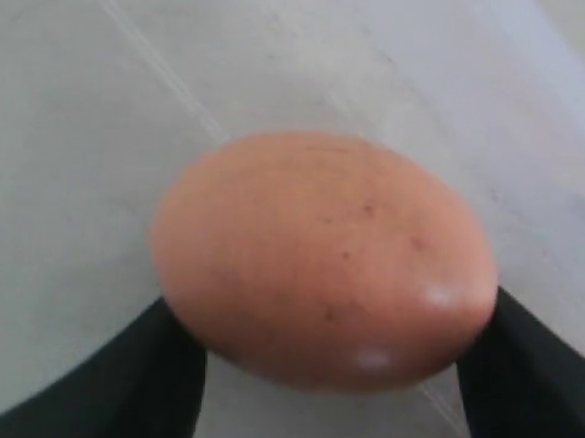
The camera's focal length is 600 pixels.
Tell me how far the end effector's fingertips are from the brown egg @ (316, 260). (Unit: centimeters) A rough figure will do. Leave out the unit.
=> 4
